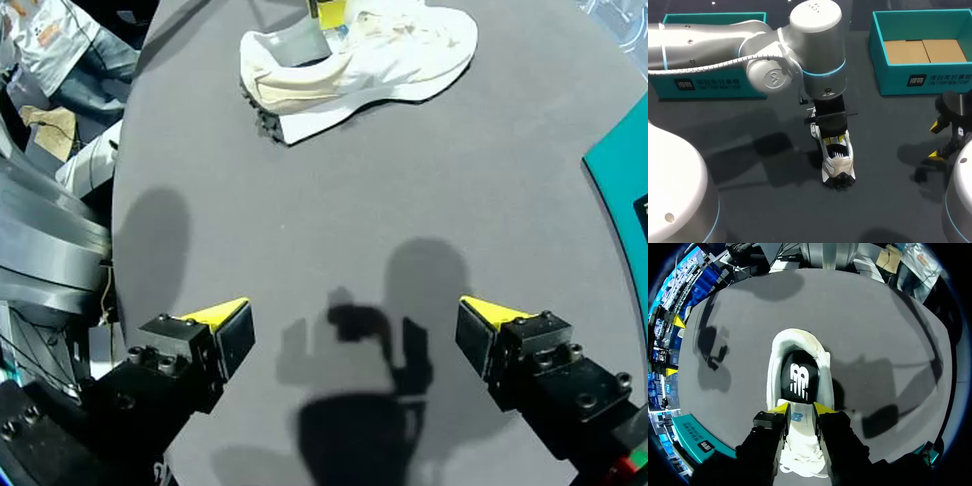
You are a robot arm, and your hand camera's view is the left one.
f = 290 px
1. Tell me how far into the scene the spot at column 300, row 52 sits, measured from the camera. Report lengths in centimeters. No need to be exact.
26cm
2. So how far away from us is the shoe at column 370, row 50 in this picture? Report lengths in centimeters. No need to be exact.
22cm
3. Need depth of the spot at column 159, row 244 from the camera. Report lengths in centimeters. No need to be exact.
31cm
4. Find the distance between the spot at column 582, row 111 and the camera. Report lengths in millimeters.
235mm
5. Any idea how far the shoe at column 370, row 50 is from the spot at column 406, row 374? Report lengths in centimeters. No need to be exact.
29cm
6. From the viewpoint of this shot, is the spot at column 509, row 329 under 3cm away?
nope
